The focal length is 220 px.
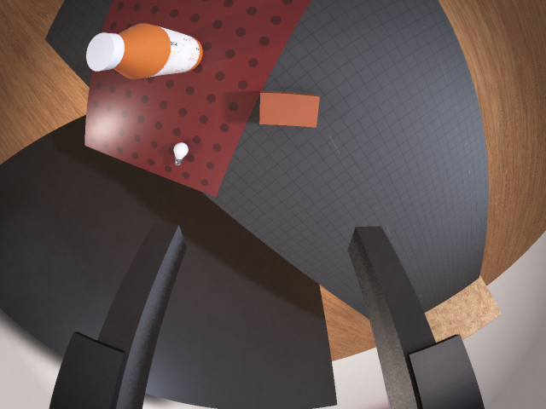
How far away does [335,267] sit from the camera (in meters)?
0.510

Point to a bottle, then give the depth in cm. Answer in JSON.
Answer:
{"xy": [144, 52], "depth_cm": 12.4}

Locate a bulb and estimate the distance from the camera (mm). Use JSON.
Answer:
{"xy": [180, 152], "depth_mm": 306}

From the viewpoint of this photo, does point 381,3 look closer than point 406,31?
Yes

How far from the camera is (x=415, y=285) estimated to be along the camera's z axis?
602 mm

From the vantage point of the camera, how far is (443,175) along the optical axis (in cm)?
35.5

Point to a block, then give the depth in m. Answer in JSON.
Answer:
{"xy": [288, 108], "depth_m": 0.264}

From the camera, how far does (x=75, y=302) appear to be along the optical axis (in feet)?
1.019

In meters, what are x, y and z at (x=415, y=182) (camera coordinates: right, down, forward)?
(0.287, -0.044, 0.367)

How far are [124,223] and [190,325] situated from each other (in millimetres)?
368

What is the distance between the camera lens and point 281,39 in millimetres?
233

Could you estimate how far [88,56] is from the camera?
90 millimetres

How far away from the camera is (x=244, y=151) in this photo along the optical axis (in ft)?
1.093

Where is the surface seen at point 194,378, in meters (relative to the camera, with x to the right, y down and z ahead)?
(-0.217, 0.479, 0.429)

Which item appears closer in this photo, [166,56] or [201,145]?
[166,56]

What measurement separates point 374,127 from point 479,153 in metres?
0.302

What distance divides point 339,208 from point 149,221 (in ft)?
1.939

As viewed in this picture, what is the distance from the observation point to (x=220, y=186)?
0.370 meters

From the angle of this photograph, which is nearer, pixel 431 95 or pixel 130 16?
pixel 130 16

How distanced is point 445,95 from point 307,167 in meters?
0.296
